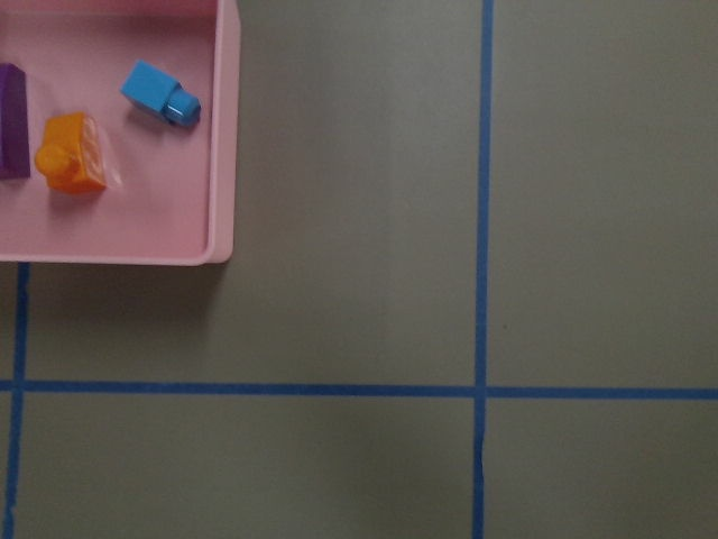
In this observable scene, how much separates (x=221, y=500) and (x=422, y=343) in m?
0.214

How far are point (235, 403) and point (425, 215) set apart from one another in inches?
9.10

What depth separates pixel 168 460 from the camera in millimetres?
436

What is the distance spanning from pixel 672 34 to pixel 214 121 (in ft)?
1.386

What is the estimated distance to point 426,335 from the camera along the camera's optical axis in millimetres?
450

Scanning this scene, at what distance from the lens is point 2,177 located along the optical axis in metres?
0.441

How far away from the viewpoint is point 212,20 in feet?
1.514

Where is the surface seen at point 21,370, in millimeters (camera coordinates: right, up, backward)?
(-286, -86, -438)

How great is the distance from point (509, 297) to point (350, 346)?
0.146m

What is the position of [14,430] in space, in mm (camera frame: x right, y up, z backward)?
(-291, -137, -434)

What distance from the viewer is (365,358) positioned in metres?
0.447

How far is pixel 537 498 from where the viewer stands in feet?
1.454

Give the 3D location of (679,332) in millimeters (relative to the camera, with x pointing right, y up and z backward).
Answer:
(282, -58, -457)

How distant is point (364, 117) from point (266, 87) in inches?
3.57

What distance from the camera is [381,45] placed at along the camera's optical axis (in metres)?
0.467

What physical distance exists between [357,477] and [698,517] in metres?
0.298

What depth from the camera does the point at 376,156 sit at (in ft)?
1.509

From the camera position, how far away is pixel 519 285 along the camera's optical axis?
1.495 ft
